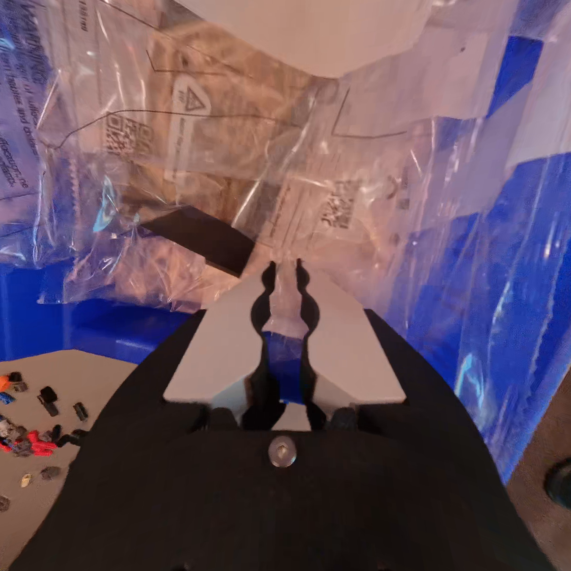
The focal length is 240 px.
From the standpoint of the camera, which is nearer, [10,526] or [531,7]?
[531,7]

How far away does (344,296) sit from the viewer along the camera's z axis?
4.00 inches

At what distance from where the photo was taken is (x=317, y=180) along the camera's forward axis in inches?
4.76

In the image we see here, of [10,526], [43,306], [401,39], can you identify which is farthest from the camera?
[10,526]

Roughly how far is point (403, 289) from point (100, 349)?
0.17m

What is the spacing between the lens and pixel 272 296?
157 millimetres

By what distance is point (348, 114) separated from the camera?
0.349ft

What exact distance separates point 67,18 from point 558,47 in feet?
0.49

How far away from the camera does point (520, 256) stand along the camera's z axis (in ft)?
0.17

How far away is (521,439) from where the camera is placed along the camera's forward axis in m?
0.07

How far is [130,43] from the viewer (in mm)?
87

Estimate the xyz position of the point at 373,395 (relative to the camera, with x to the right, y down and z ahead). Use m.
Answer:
(0.024, 0.029, 0.064)

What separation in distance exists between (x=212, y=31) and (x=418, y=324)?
128 mm

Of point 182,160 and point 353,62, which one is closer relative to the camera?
point 353,62

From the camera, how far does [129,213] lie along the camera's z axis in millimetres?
123

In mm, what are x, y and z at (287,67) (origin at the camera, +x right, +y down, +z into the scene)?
(1, -86, 95)

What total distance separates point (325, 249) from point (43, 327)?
159mm
